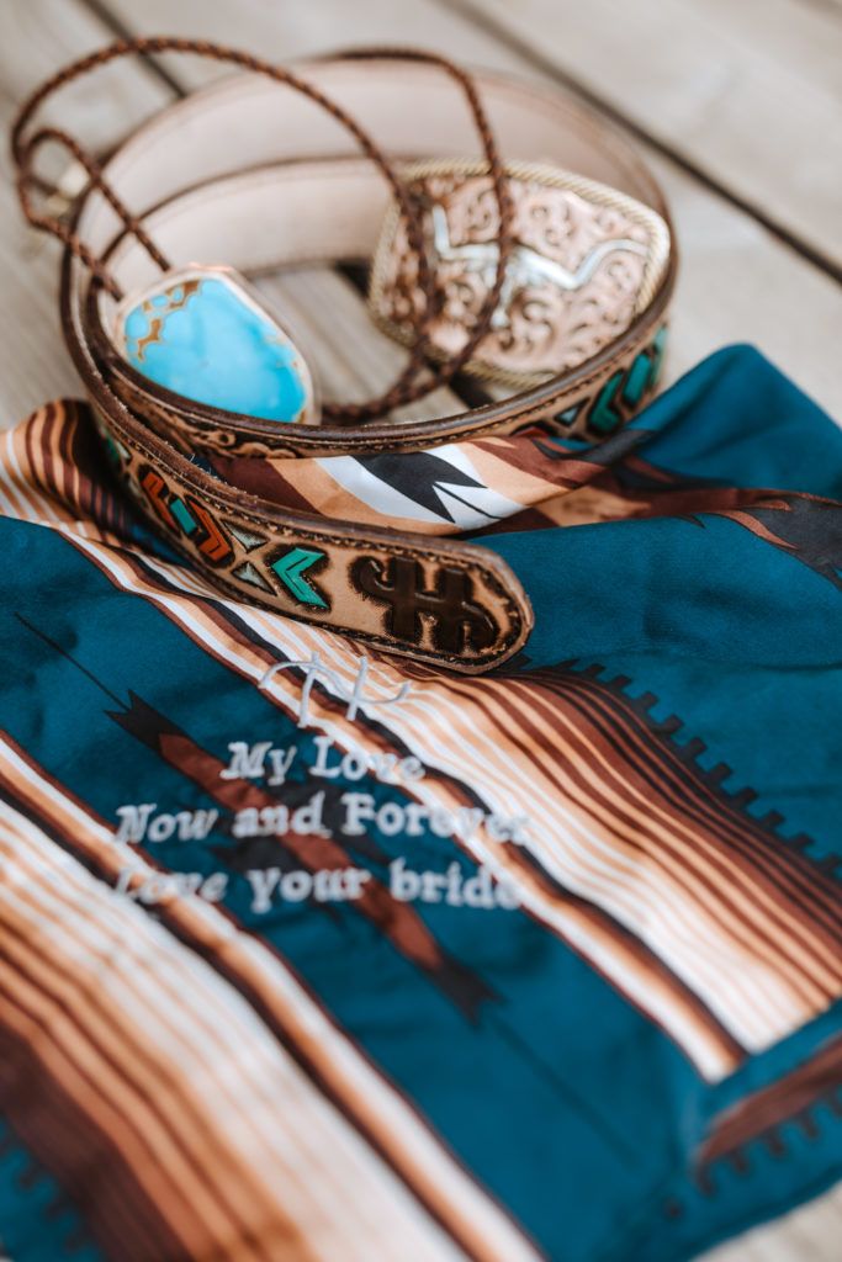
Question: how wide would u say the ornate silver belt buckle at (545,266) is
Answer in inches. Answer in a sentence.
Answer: The width across the ornate silver belt buckle at (545,266) works out to 3.6 inches.

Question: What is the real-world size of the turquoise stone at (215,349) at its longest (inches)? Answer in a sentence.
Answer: Based on the photo, the length of the turquoise stone at (215,349) is estimated at 2.3 inches.

